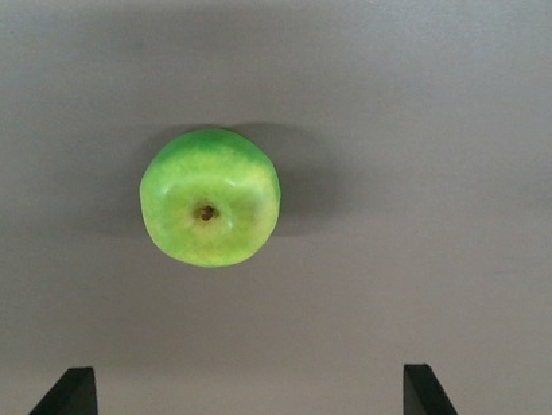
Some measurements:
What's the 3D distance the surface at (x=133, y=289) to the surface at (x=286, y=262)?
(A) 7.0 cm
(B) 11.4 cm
B
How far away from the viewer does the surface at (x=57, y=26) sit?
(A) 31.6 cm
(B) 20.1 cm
A
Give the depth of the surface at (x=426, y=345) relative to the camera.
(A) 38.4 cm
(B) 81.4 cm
A
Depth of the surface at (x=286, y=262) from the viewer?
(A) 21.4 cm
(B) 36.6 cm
B
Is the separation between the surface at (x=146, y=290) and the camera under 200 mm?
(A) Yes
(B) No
B
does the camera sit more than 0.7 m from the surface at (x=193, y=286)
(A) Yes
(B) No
B
